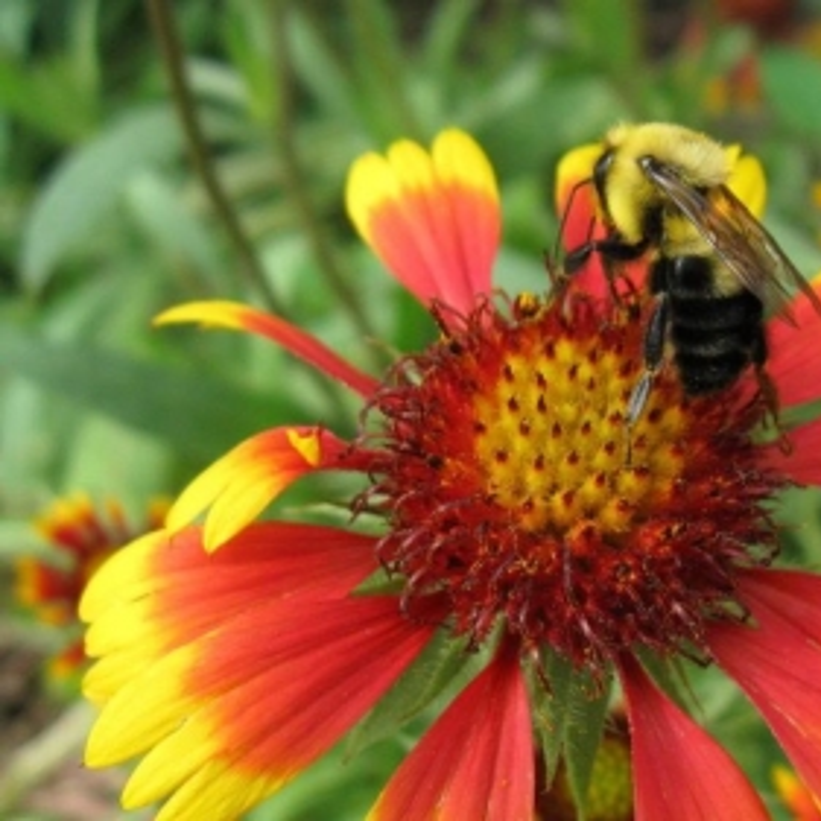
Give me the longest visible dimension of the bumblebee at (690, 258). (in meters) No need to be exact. Maybe 0.02 m.
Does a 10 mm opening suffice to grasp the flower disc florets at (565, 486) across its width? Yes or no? no
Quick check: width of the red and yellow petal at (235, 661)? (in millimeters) Just about 16 mm.
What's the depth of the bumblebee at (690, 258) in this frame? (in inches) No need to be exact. Estimated at 6 in.
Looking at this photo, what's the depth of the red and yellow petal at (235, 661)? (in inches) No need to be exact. 5 in or so.
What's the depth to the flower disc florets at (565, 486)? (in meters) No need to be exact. Roughly 0.14 m from the viewpoint.
